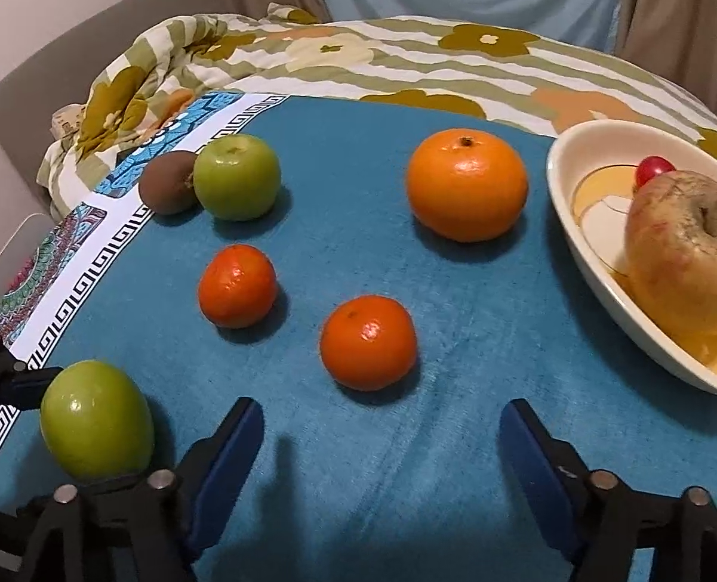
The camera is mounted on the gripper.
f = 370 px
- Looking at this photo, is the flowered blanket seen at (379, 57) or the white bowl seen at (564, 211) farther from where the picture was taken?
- The flowered blanket.
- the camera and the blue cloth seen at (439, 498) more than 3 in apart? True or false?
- True.
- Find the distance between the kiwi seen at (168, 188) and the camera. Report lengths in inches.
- 8.2 in.
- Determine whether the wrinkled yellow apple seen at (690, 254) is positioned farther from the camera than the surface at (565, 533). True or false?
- True.
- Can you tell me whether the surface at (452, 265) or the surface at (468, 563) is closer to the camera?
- The surface at (468, 563).
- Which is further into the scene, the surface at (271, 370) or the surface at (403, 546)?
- The surface at (271, 370).
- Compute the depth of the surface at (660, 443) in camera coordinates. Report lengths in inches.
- 4.0 in.
